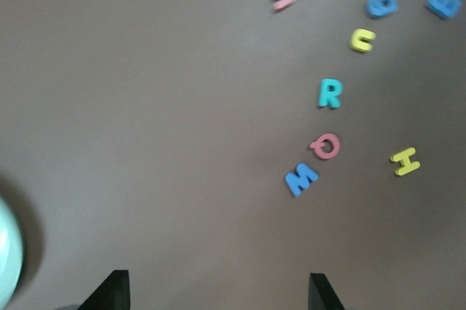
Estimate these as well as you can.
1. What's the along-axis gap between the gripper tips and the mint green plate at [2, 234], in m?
0.202 m
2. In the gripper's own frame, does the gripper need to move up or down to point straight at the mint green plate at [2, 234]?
down
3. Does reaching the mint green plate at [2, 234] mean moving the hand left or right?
left
